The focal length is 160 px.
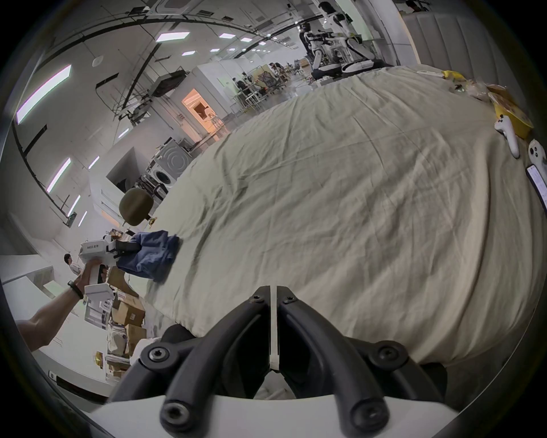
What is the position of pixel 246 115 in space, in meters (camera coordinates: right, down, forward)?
(-0.870, -3.261, 4.404)

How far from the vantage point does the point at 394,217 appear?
0.16 metres

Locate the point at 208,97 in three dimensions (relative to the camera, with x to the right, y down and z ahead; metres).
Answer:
(-2.790, -5.201, 5.246)

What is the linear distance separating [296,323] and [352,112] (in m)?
0.49

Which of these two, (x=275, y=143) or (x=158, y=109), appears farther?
(x=158, y=109)

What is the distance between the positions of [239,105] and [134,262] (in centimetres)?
712.4

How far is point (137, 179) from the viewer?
205.26 inches

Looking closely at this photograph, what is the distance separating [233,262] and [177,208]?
0.54m

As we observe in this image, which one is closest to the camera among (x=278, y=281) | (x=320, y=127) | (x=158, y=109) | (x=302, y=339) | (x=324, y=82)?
(x=302, y=339)

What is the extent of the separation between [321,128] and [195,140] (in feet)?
25.70

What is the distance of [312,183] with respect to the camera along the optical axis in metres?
0.27

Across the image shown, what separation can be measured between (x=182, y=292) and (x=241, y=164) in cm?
39.9

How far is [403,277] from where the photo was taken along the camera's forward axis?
0.12m

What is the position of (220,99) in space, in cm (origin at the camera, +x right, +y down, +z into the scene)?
(-224.6, -500.6, 536.0)

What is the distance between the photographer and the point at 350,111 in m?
0.36

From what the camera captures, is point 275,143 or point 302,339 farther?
point 275,143

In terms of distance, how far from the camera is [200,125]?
621.1cm

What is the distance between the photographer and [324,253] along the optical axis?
0.19 m

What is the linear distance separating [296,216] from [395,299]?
0.585ft

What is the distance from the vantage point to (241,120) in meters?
4.37

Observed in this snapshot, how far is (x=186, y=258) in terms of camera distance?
35.5 centimetres

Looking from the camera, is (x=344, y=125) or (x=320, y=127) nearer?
(x=344, y=125)

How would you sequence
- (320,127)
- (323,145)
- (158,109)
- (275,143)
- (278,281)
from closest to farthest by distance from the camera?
(278,281) → (323,145) → (320,127) → (275,143) → (158,109)
